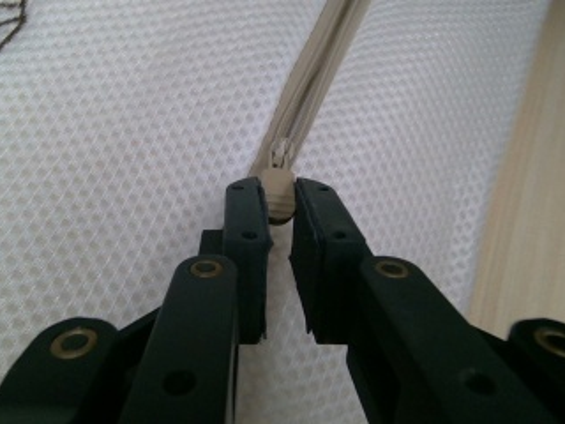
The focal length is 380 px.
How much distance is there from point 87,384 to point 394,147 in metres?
0.126

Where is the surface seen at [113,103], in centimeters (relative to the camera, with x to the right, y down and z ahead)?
(-5.5, -3.6, 12.0)

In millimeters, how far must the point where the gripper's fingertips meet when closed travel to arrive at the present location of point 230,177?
24

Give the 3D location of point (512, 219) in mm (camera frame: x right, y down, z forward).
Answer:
(86, 3, 151)

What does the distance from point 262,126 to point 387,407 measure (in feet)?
0.288

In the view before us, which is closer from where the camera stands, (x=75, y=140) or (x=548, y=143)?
(x=75, y=140)

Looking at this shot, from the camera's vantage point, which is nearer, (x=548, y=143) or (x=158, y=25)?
(x=158, y=25)

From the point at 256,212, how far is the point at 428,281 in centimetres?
3.9

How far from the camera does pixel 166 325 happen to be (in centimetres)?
5.7

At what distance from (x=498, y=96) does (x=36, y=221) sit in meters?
0.180

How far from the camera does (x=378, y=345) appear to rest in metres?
0.068

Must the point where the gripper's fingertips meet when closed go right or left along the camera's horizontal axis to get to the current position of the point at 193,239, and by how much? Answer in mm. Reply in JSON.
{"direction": "left", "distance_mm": 26}

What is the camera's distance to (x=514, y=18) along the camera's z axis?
182 millimetres

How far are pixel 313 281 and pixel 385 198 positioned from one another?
0.068 m

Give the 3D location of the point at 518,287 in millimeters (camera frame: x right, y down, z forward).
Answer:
(83, 27, 143)

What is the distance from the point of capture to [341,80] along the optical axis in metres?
0.147

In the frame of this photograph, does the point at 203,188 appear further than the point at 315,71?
No

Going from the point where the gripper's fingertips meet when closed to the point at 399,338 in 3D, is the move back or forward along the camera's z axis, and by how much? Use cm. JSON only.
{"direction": "back", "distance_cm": 5.6}

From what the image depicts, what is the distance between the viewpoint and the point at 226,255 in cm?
7.8

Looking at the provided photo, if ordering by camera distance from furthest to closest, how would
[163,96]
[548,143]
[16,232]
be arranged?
[548,143], [163,96], [16,232]

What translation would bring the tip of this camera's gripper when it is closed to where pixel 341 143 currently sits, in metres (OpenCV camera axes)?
(0.020, -0.031, 0.027)

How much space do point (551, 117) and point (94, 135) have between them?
182 millimetres

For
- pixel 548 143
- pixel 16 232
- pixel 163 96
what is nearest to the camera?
pixel 16 232

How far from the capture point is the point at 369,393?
6.8 cm

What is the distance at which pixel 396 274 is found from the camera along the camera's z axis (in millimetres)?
73

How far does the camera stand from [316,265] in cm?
7.9

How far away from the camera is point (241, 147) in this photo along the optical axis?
11.9 centimetres
